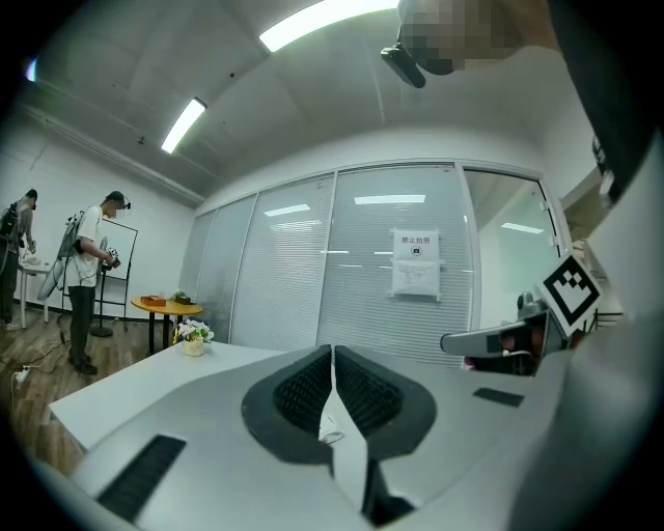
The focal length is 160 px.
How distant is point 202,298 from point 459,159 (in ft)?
12.617

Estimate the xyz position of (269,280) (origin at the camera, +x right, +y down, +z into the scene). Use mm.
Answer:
(-648, 148, 1557)

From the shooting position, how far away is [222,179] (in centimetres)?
285.9

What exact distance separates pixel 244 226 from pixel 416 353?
7.844 feet

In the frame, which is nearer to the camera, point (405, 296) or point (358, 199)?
point (405, 296)

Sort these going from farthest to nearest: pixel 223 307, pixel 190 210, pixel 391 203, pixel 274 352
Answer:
pixel 190 210 > pixel 223 307 > pixel 391 203 > pixel 274 352

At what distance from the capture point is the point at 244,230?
196.5 centimetres

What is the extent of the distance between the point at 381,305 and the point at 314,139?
89.01 inches

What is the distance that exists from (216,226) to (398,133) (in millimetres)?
3116

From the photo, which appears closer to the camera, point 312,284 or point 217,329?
point 312,284

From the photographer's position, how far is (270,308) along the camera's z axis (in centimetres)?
147.9

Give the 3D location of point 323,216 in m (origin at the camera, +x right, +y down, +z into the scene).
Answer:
(-0.081, -0.474, 1.438)

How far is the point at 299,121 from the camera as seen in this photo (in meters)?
2.028

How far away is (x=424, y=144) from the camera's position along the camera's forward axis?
1182 mm

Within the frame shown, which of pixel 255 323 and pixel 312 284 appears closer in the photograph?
pixel 312 284

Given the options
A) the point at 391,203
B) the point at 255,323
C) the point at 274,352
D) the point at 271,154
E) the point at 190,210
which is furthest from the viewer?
the point at 190,210

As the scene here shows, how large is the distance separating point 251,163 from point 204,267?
6.812 feet

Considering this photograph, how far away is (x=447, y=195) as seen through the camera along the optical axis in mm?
1024

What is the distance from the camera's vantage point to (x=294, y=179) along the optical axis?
171.2cm

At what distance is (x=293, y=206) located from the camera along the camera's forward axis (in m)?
1.644

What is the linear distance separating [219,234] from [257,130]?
2061 mm

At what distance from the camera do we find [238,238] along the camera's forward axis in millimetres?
1997

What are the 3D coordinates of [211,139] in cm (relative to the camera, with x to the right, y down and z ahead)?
(-253.3, -267.1, 225.1)
